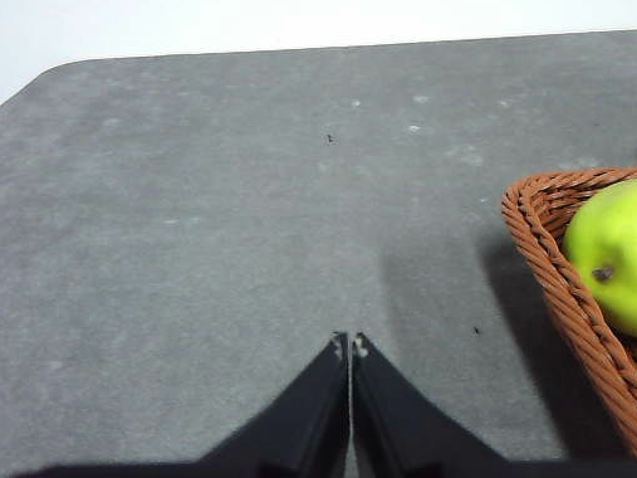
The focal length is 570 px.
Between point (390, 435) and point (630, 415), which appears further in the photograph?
point (630, 415)

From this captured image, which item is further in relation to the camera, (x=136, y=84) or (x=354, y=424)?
(x=136, y=84)

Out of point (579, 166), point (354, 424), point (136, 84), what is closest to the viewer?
point (354, 424)

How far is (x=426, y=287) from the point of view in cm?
32.4

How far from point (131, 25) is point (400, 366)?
602 millimetres

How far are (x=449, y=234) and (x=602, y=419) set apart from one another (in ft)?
0.500

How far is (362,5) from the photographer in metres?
0.704

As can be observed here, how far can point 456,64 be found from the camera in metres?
0.647

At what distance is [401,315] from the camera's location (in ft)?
1.006

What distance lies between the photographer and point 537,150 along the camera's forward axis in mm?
458

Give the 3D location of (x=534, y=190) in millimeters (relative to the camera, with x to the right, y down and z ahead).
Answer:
(109, -24, 282)

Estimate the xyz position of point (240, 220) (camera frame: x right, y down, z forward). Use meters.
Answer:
(-0.054, -0.013, 0.397)

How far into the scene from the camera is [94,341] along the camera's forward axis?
12.08 inches

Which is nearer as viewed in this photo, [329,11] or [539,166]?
[539,166]

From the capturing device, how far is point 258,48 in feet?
2.393

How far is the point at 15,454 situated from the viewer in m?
0.252

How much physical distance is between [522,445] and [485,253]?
0.137m

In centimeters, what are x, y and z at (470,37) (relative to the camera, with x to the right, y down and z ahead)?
(19.6, -26.1, 72.9)

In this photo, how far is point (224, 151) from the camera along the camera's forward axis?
49.0cm

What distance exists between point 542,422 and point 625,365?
72 millimetres

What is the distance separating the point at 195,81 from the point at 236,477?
2.091ft

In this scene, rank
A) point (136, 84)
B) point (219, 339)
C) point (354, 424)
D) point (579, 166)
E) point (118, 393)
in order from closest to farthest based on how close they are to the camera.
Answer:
point (354, 424) < point (118, 393) < point (219, 339) < point (579, 166) < point (136, 84)

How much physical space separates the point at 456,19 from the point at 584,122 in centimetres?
28.9
